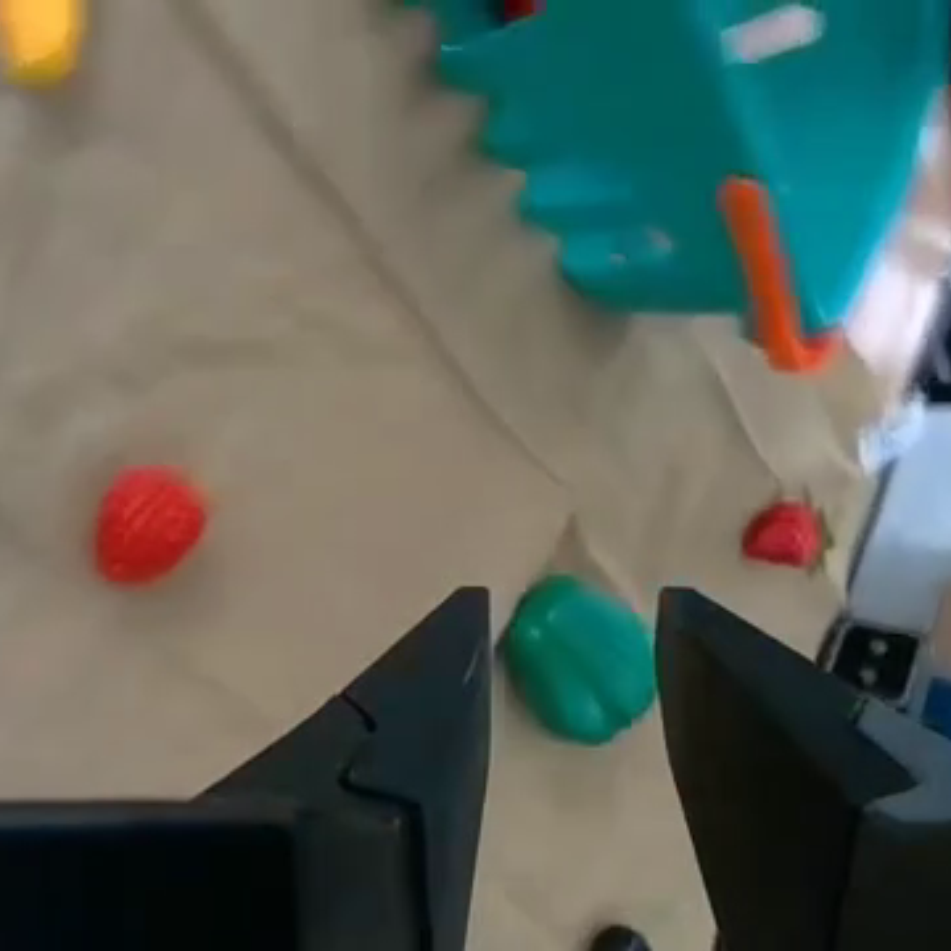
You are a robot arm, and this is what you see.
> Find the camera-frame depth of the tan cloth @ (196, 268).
20.8 centimeters
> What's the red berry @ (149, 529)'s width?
2.2 centimeters
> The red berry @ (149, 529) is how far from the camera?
18.9 centimeters
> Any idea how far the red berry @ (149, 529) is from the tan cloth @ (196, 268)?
6.6 centimeters
